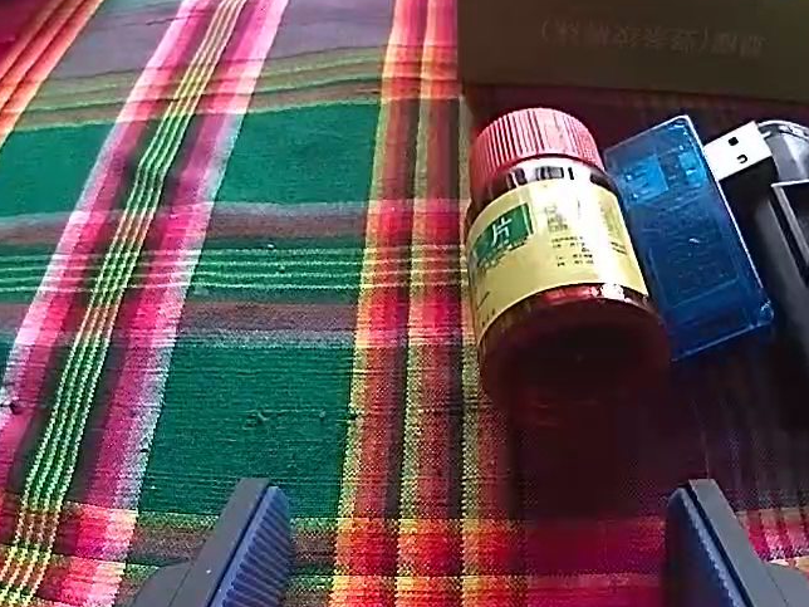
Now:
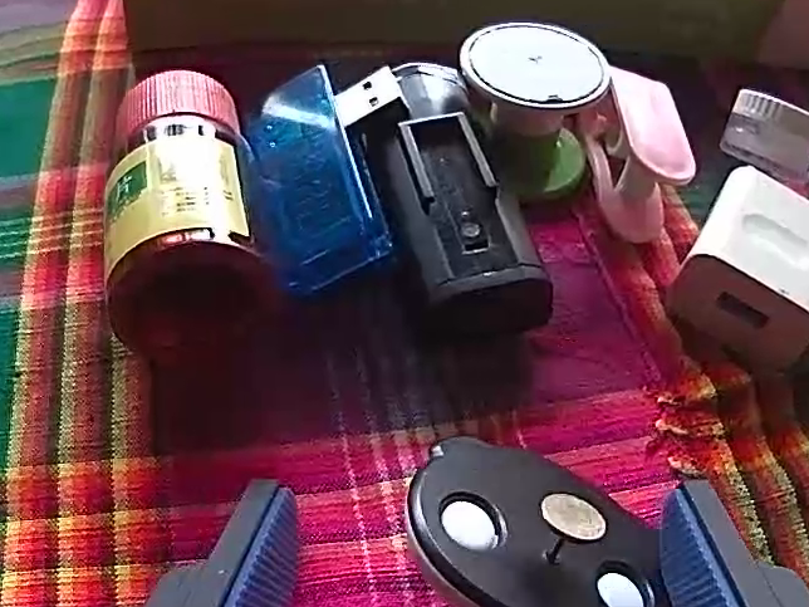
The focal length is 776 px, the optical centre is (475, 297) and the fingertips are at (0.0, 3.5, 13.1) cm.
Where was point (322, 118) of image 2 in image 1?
[692, 172]
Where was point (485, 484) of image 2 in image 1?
out of view
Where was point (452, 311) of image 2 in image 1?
out of view
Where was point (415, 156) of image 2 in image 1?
[792, 221]
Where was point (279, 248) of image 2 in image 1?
[661, 308]
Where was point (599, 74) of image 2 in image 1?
out of view
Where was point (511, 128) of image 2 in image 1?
out of view
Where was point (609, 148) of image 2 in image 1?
out of view
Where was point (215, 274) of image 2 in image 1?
[612, 333]
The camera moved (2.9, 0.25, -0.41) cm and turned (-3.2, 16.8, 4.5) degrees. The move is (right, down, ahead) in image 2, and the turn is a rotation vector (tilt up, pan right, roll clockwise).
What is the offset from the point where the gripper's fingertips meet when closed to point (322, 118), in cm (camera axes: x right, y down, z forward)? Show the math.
Match in image 1: (692, 172)
Lens distortion: too large to triangulate
Depth ≈ 16.0 cm
Right of the camera ≈ -3.3 cm
Down from the camera ≈ -3.8 cm
Offset = (right, down, depth) - fingertips = (-3.3, -3.8, 16.0) - (0.0, 3.5, 13.1) = (-3.3, -7.3, 2.9) cm
Between the fingers? no
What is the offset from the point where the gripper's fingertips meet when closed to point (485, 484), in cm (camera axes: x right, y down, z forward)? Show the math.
Match in image 1: out of view, so can't triangulate
Depth ≈ 11.3 cm
Right of the camera = (x - centre x) · depth / focal length = (485 - 475) · 11.3 / 776 = 0.1 cm
Down from the camera = (y - centre y) · depth / focal length = (484 - 297) · 11.3 / 776 = 2.7 cm
Offset = (right, down, depth) - fingertips = (0.1, 2.7, 11.3) - (0.0, 3.5, 13.1) = (0.1, -0.8, -1.8) cm
Between the fingers? maybe
